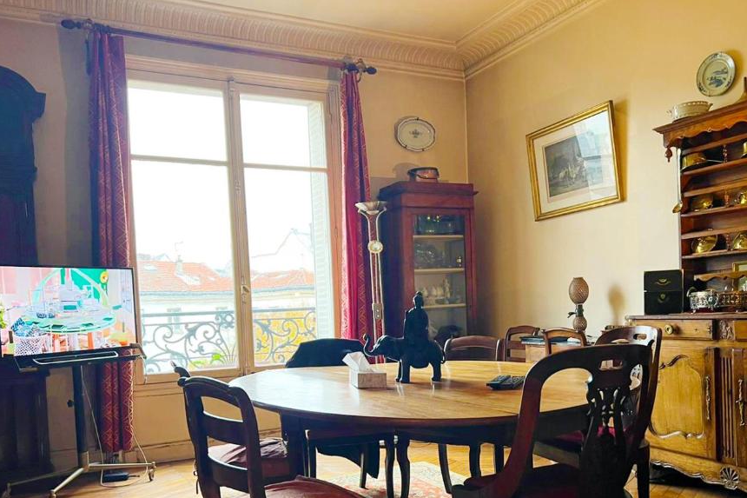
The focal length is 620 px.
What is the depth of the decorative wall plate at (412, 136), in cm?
509.0
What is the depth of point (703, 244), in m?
3.32
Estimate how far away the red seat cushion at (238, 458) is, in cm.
228.9
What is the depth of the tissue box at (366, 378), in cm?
223.6
